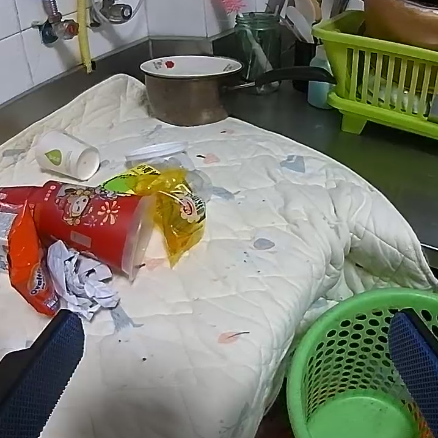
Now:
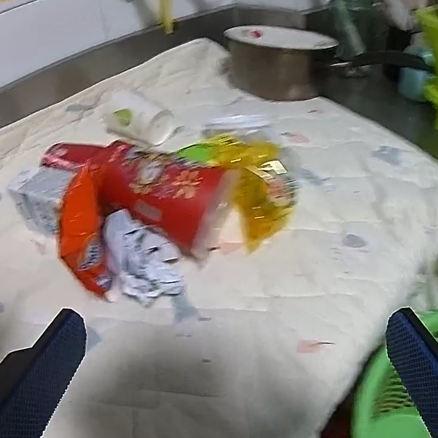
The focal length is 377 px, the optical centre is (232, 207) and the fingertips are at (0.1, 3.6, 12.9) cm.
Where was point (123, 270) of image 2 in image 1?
[66, 292]
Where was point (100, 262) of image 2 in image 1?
[46, 287]
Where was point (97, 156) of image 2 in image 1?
[33, 196]
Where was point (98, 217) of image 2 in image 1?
[40, 249]
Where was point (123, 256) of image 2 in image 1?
[65, 280]
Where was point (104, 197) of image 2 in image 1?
[43, 231]
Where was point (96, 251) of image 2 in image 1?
[42, 278]
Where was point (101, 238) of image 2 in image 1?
[44, 267]
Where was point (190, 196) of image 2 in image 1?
[113, 223]
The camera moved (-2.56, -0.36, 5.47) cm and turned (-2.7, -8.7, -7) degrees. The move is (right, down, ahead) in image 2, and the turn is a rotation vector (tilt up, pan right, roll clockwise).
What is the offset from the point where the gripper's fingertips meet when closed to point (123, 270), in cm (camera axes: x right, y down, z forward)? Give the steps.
In image 1: (66, 292)
Lens distortion: too large to triangulate
Estimated depth ~ 28.8 cm
Right of the camera ~ -8.7 cm
Down from the camera ~ 5.0 cm
Offset = (right, down, depth) - fingertips = (-8.7, 5.0, 28.8) - (0.1, 3.6, 12.9) = (-8.8, 1.4, 15.9) cm
If I closed now, would that point be between the fingertips? no
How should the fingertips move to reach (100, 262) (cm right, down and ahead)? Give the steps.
In image 1: (46, 287)
Lens distortion: too large to triangulate
Estimated depth ~ 28.0 cm
Right of the camera ~ -10.3 cm
Down from the camera ~ 4.3 cm
Offset = (right, down, depth) - fingertips = (-10.3, 4.3, 28.0) - (0.1, 3.6, 12.9) = (-10.4, 0.7, 15.1) cm
If I closed now, would that point be between the fingertips? no
